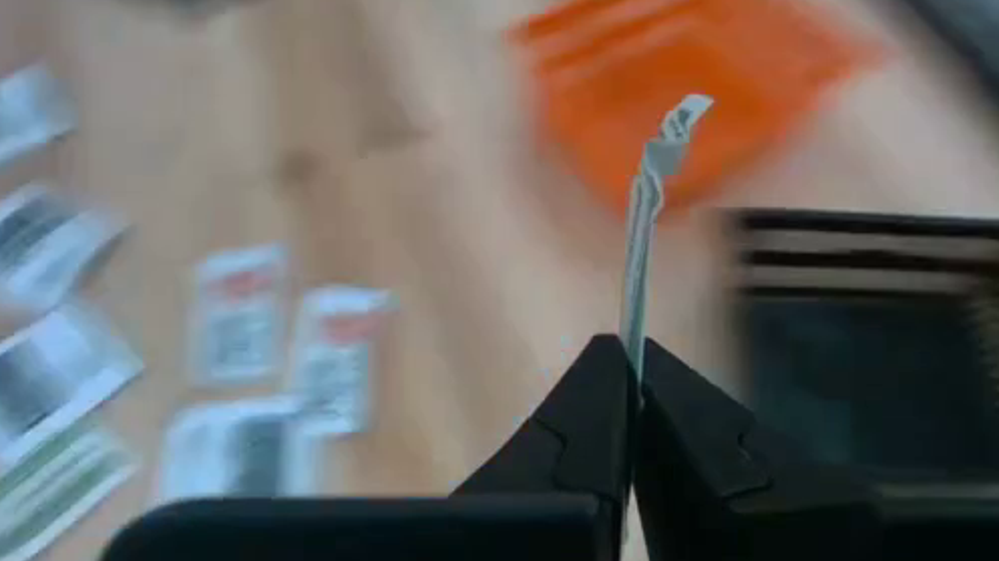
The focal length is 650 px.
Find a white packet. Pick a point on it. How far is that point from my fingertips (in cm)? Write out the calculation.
Where the fingertips would meet: at (630, 360), depth: about 10.9 cm
White packet: at (236, 320), depth: about 28.4 cm
Forward = object depth - fingertip depth = 28.4 - 10.9 = 17.5 cm
Right of the fingertips: about -15.6 cm
Down from the fingertips: about 1.3 cm
Total distance = sqrt(forward^2 + right^2 + down^2) = sqrt(17.5^2 + (-15.6)^2 + 1.3^2) = 23.5 cm
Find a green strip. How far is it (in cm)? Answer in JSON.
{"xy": [71, 495], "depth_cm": 24.2}
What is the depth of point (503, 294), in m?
0.30
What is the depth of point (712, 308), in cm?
30.8
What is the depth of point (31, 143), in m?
0.32
